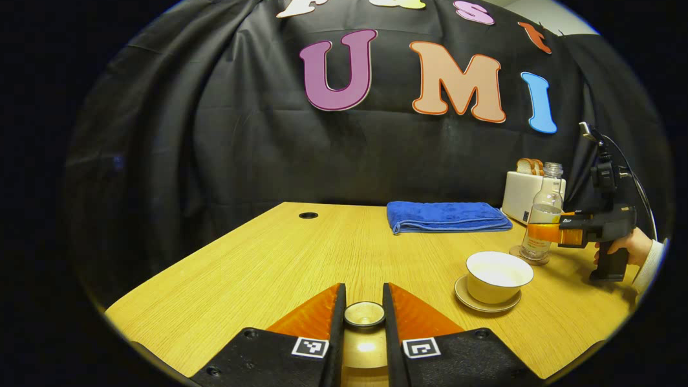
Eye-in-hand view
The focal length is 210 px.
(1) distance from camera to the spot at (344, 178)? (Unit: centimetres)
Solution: Depth: 65.2 centimetres.
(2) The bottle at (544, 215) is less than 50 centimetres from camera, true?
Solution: yes
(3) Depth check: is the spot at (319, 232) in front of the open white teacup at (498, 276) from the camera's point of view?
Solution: no
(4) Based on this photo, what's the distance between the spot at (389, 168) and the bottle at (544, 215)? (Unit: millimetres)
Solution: About 459 millimetres.
